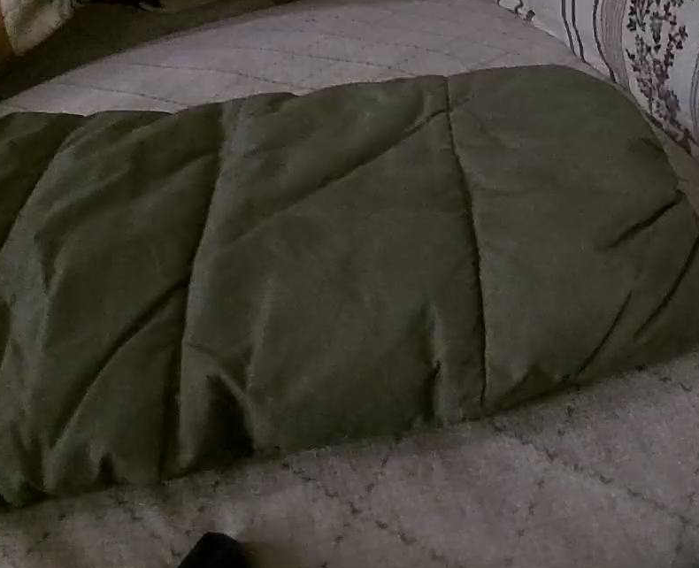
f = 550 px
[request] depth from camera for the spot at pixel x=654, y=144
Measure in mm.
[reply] 151 millimetres or so.
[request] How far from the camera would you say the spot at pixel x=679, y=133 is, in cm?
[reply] Depth: 18.9 centimetres.
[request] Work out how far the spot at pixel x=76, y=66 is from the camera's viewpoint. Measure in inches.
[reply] Approximately 14.2 inches.
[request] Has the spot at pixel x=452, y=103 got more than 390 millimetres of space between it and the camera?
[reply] No.
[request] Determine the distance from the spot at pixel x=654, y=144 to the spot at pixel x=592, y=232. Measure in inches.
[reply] approx 2.1 inches
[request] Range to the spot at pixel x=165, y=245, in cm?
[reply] I'd say 14.2 centimetres.
